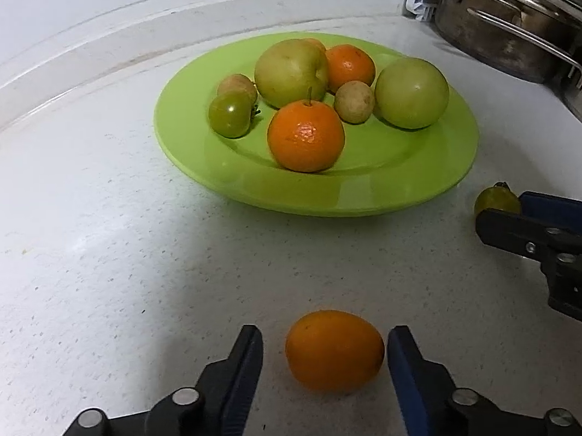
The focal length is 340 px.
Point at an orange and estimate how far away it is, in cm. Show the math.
Pixel: (333, 349)
Edges: (334, 310), (334, 392)
Apparent span = 392 - 310 = 82 px
True span ≈ 2.9 cm
Distance = focal length * true span / apparent span = 340 * 2.9 / 82 = 12.0 cm
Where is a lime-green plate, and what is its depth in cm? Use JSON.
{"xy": [387, 169], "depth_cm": 18.6}
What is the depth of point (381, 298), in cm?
15.3
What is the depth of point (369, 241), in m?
0.17
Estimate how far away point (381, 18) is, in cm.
38.2
